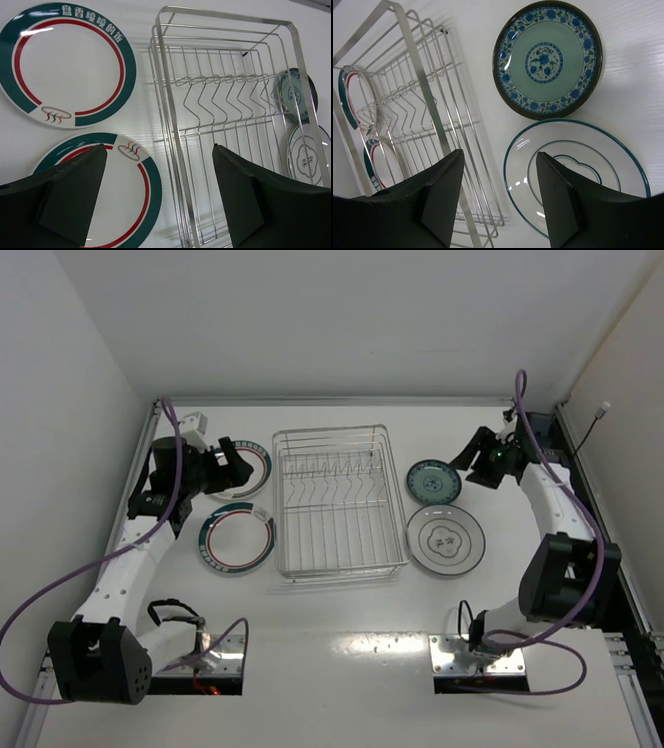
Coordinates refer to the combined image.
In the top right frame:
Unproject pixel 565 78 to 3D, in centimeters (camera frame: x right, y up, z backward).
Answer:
(8.3, 6.3, -26.4)

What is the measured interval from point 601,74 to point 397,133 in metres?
0.485

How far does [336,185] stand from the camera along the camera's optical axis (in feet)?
2.638

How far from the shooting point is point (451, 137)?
41.1cm

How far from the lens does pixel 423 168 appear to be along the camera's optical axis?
494 millimetres

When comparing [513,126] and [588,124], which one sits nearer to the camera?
[588,124]

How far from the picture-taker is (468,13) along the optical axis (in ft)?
1.051

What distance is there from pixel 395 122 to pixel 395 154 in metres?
0.101

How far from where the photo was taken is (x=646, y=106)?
0.226 m

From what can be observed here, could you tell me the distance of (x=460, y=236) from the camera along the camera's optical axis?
48.5cm

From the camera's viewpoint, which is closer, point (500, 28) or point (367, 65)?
point (500, 28)

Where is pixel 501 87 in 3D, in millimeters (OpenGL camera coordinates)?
(-1, 59, -308)

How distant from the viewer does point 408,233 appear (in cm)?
6.3

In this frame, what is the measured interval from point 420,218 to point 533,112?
24.2cm

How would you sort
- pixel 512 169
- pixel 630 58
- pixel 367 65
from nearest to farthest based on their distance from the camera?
pixel 630 58
pixel 512 169
pixel 367 65

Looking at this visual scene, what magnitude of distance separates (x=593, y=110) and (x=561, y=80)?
0.056m

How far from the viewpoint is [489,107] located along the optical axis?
34.3 cm
